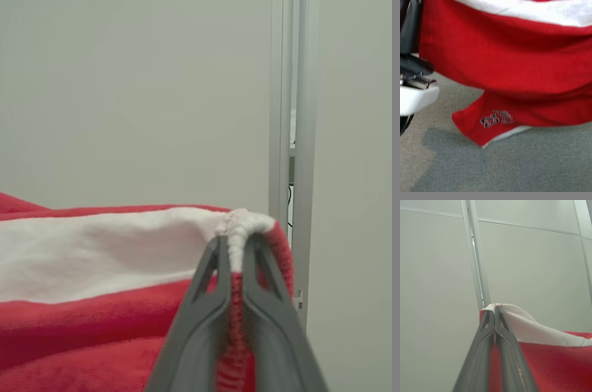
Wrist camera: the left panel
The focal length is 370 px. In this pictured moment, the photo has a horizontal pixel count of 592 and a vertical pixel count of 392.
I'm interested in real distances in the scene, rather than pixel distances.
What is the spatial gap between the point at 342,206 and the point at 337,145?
0.10 m

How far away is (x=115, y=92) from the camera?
28.85 inches

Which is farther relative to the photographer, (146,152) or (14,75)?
(14,75)

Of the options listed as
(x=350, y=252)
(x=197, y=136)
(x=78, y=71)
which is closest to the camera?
(x=350, y=252)

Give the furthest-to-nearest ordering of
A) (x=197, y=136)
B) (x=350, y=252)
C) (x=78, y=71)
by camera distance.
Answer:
(x=78, y=71), (x=197, y=136), (x=350, y=252)

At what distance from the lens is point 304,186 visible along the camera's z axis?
0.64 m

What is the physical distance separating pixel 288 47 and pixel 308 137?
0.514ft

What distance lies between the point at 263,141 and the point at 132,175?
0.854ft

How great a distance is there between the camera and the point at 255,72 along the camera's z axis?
649 mm

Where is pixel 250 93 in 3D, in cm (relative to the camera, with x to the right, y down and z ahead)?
(9.6, -18.1, 65.3)

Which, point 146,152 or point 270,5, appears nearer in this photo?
point 270,5

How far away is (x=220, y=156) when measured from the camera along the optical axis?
0.68 metres

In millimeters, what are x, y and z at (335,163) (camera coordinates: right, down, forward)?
(237, -56, 613)

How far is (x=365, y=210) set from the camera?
1.969ft

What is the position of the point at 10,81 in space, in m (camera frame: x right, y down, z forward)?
(-0.378, -0.232, 0.799)

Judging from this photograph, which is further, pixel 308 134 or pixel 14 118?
pixel 14 118

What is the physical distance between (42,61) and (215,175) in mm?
421

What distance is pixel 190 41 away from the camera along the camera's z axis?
2.243 ft

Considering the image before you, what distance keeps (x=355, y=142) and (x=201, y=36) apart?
1.083 feet

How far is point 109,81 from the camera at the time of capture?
73.6cm

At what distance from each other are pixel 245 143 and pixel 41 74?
437 millimetres

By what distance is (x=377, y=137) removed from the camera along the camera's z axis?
23.10 inches

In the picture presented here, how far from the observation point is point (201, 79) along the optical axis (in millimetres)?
680
